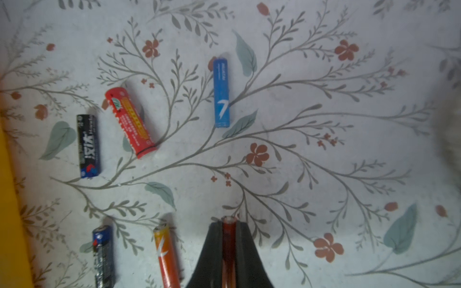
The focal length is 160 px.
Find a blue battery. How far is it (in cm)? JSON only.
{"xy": [221, 93], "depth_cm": 10.7}
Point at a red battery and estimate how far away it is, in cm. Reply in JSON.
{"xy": [130, 122], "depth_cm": 10.7}
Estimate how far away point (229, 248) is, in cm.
8.1
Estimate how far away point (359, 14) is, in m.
0.11
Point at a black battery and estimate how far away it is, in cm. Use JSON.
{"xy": [87, 146], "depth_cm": 11.3}
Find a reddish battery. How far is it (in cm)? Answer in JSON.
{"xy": [228, 246], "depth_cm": 8.2}
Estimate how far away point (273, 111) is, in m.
0.11
